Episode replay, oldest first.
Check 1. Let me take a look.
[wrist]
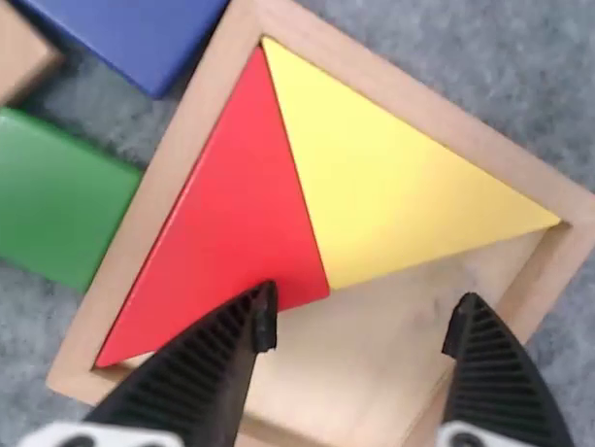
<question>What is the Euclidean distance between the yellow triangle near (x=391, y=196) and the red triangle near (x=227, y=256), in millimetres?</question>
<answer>51</answer>
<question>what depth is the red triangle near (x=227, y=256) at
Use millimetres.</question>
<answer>130</answer>
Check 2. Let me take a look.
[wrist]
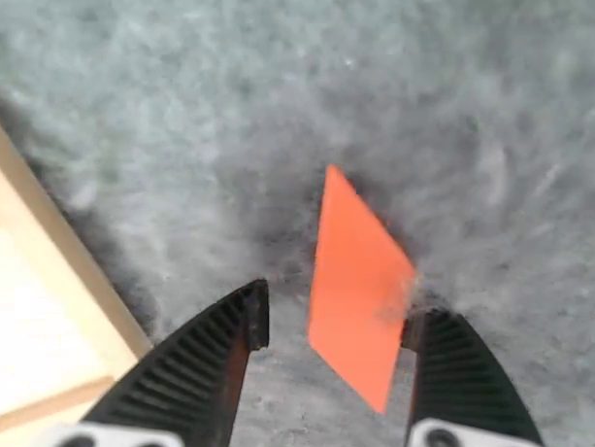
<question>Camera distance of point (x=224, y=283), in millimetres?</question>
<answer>127</answer>
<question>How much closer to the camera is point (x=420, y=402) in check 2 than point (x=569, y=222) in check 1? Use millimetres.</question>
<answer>53</answer>
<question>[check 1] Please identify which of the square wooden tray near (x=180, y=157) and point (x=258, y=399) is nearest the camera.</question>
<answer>square wooden tray near (x=180, y=157)</answer>
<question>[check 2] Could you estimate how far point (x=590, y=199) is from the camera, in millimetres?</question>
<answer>116</answer>
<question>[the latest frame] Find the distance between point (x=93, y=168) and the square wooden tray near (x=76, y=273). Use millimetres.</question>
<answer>28</answer>
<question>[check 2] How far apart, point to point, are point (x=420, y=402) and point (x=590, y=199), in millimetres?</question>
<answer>73</answer>
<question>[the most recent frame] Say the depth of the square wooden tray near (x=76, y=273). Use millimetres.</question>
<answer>115</answer>
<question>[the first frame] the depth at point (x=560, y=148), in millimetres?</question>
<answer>139</answer>
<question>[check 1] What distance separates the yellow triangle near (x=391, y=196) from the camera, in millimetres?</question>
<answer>129</answer>
